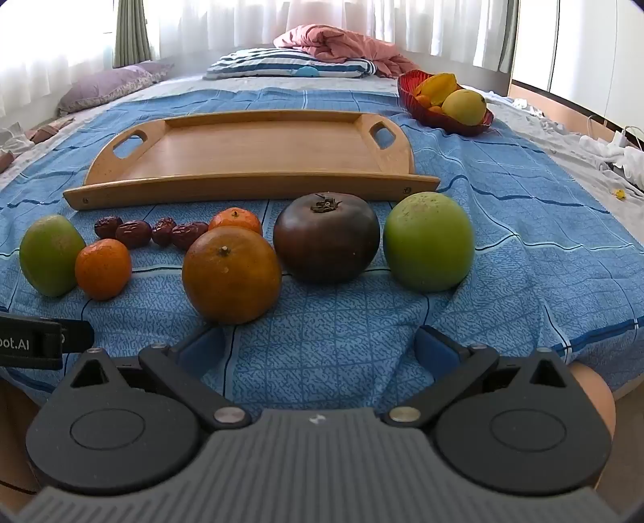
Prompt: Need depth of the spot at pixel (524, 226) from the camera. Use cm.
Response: Approximately 24.1 cm.

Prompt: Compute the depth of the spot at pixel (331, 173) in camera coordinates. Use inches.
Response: Roughly 9.8 in from the viewpoint.

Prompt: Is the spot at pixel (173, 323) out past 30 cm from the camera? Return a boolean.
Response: false

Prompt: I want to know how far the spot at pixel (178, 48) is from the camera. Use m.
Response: Estimated at 1.360 m.

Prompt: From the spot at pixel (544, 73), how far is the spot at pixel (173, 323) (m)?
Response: Somewhere around 1.729 m.

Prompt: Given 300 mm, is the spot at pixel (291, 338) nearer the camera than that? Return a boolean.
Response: true

